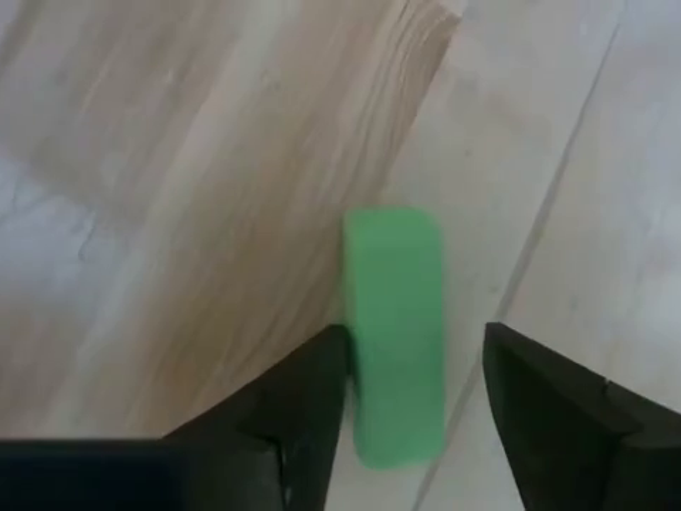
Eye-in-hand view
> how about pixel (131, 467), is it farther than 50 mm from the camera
nope
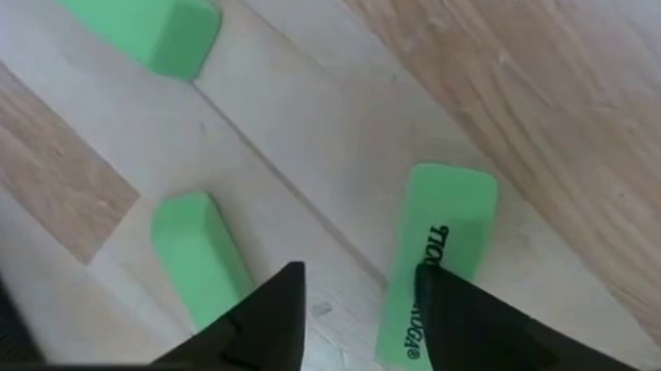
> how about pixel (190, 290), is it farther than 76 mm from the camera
yep
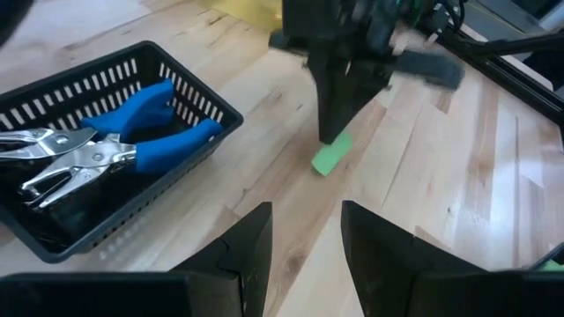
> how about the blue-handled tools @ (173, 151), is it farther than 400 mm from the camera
nope
